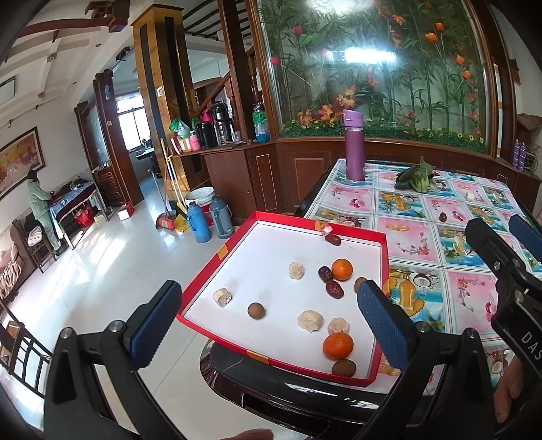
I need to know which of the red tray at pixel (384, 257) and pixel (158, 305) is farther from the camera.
red tray at pixel (384, 257)

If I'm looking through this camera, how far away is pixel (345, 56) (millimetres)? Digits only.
1009

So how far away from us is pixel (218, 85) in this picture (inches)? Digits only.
63.6

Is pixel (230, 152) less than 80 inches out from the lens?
yes

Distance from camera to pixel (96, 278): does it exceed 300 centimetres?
no

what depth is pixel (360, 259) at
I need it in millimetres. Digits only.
321

